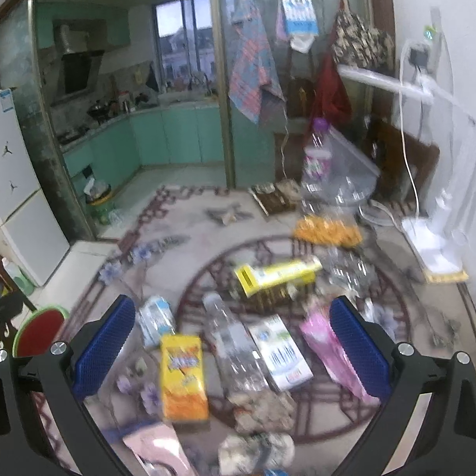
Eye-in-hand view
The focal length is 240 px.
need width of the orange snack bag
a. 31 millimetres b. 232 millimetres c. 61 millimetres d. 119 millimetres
c.
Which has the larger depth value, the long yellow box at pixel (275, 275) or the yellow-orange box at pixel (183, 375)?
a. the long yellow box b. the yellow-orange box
a.
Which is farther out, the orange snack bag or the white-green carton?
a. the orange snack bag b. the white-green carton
a.
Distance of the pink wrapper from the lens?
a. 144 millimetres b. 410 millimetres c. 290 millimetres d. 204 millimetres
c.
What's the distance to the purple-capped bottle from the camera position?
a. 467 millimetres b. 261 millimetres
a.
